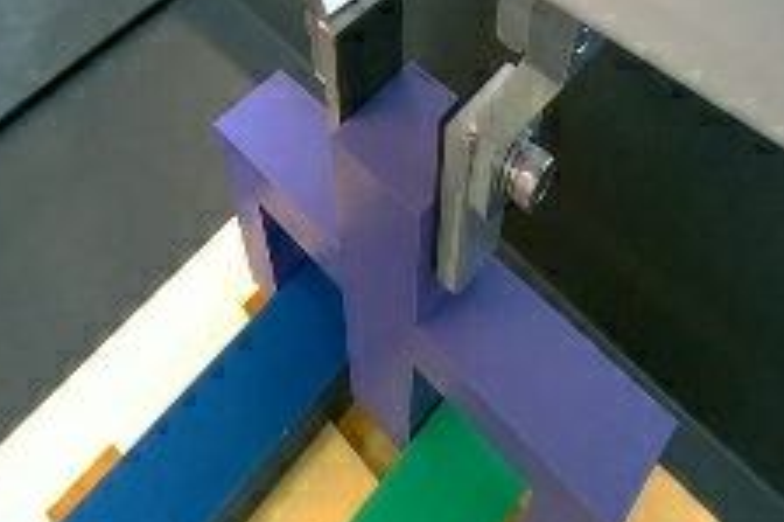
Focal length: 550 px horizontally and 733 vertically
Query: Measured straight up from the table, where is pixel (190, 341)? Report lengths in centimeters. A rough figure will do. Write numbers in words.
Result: Five centimetres.
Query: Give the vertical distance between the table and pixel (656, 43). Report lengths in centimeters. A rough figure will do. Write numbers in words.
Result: Twenty-two centimetres.
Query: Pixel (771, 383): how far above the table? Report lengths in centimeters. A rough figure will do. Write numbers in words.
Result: Four centimetres.
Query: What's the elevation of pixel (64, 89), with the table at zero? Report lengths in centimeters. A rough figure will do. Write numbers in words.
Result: Zero centimetres.
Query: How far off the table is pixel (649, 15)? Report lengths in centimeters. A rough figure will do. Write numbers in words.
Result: Twenty-two centimetres.
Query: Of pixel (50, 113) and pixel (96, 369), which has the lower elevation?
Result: Pixel (50, 113).
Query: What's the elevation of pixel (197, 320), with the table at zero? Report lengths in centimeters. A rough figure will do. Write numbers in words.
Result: Five centimetres.
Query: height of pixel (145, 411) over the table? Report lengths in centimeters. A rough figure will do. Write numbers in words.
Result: Five centimetres.
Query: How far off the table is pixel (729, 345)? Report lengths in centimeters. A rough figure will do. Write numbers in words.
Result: Four centimetres.
